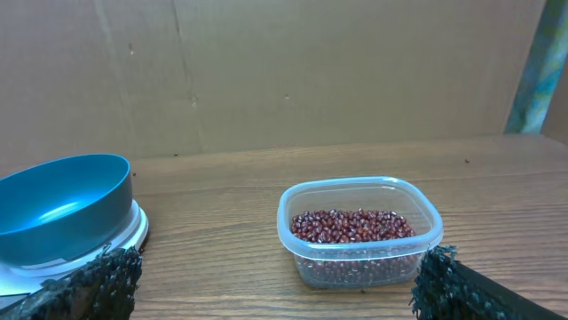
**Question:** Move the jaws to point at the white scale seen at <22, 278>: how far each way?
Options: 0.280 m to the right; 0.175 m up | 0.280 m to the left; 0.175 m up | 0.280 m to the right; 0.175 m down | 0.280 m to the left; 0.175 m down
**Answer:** 0.280 m to the left; 0.175 m down

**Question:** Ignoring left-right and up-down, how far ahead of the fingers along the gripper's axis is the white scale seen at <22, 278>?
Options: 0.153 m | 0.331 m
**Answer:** 0.153 m

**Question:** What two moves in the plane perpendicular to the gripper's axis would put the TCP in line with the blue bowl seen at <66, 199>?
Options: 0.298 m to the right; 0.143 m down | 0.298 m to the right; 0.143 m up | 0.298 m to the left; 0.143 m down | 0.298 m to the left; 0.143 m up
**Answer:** 0.298 m to the left; 0.143 m down

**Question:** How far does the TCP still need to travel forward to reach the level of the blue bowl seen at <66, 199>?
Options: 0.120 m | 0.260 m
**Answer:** 0.260 m

